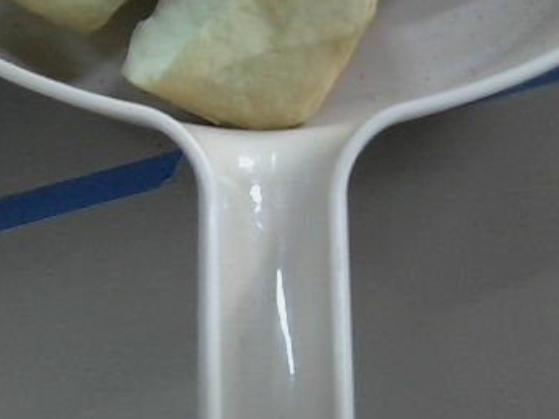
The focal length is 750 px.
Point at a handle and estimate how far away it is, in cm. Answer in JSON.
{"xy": [277, 406], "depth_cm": 14.0}
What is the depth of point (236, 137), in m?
0.148
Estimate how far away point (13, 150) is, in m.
0.239
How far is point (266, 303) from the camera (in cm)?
14.3
